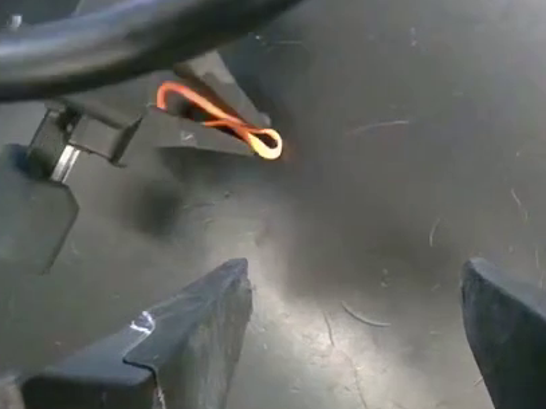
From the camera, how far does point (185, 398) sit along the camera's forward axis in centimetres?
6.9

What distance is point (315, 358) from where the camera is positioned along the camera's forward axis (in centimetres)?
23.1

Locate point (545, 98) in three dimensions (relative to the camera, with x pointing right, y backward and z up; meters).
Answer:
(0.142, -0.213, 0.055)

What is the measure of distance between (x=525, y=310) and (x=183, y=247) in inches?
8.14

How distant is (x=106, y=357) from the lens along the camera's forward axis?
63 millimetres

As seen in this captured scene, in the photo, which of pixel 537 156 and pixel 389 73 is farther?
pixel 389 73

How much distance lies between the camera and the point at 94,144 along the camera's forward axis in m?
0.191

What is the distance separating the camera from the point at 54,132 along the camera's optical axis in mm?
193

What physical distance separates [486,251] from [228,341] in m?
0.172

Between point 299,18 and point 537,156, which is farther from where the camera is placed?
point 299,18

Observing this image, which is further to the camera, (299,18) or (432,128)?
(299,18)

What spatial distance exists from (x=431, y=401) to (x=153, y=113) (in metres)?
0.194

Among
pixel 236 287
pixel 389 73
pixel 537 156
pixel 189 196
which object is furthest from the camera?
pixel 189 196

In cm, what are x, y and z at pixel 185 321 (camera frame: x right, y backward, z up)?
(-1.4, -7.3, -1.9)

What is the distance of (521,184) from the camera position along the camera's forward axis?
0.212 meters

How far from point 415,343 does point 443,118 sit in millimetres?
120

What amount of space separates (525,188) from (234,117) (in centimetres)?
15.7

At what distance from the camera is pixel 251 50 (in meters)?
0.257

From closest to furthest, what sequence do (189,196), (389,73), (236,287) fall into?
(236,287), (389,73), (189,196)

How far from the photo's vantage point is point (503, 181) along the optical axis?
0.703 ft

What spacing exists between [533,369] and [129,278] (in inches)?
9.07

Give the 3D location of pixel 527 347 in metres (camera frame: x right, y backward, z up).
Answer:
(0.045, -0.072, -0.025)

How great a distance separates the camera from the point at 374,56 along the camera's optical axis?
0.238 metres
